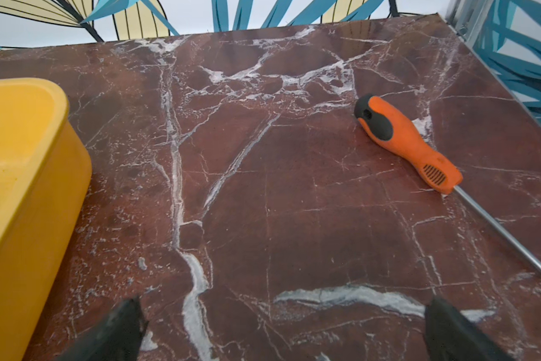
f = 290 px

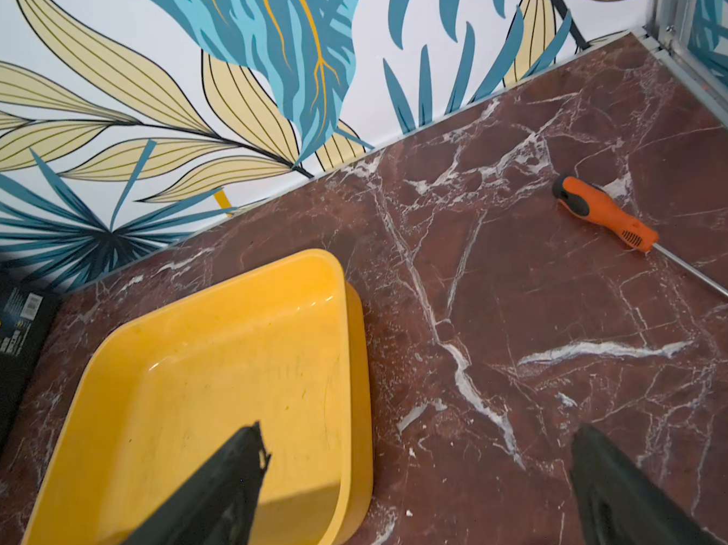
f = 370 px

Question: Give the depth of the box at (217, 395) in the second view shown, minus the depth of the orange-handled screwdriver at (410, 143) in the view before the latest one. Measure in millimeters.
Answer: 191 millimeters

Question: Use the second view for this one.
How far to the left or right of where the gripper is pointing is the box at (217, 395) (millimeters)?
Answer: left: 228 millimeters

